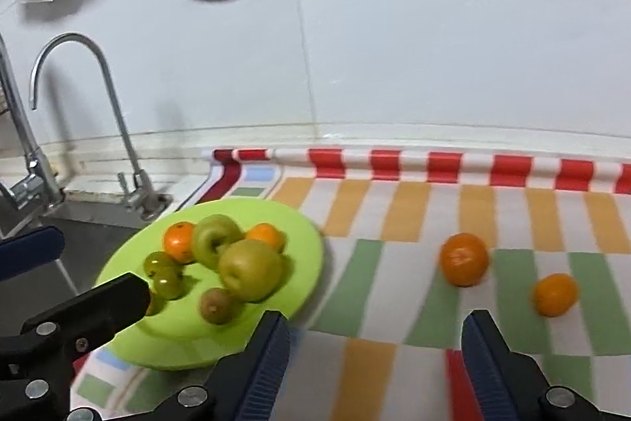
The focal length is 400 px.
Suppose a pointer is wrongly resting on the curved faucet located at [142, 199] instead of the smaller orange located at [556, 293]. To fix it, should it slide right or left in the picture?
right
In the camera image, the large orange located at [466, 255] is present on which side of the curved faucet located at [142, 199]: right or left?
right
In normalised coordinates running from -1 at the left edge to +1 at the right edge, is the green plate located at [175, 337]'s horizontal coordinate negative or positive?
negative
